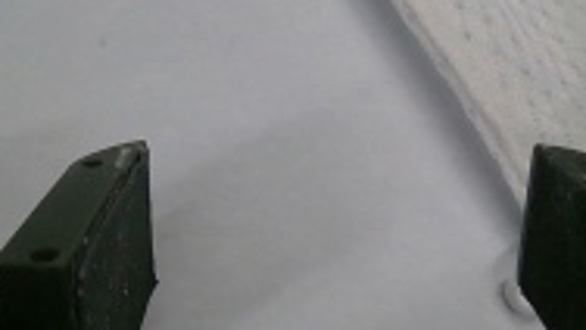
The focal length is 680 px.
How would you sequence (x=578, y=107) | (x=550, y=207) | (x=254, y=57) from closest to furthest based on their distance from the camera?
1. (x=550, y=207)
2. (x=254, y=57)
3. (x=578, y=107)

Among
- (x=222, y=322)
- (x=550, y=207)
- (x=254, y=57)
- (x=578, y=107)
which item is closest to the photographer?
(x=550, y=207)

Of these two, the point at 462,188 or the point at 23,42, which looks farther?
the point at 462,188

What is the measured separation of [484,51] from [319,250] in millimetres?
72

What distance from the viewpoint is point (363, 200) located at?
14.4 centimetres

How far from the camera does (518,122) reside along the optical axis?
0.17 m

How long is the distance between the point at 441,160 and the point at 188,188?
0.194ft

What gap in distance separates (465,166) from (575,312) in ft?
0.23

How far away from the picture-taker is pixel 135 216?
0.298 feet

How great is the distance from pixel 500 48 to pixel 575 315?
0.328 ft

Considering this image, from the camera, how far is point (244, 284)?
12.8cm

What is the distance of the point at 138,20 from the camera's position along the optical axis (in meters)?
0.14

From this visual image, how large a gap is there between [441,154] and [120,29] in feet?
0.25

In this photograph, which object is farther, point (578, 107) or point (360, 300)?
point (578, 107)

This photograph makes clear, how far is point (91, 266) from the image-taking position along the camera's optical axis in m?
0.07

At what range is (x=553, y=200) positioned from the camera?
0.09 metres

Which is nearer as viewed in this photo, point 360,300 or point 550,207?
point 550,207

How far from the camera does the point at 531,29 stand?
7.11 inches

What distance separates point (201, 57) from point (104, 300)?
77 mm

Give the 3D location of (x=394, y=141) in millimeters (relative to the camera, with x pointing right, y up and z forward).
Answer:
(22, 5, 152)

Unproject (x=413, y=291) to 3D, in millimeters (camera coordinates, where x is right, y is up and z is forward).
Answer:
(25, -26, 140)

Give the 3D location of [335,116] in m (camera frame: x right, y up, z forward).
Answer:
(0.009, 0.010, 0.149)

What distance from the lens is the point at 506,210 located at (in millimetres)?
156
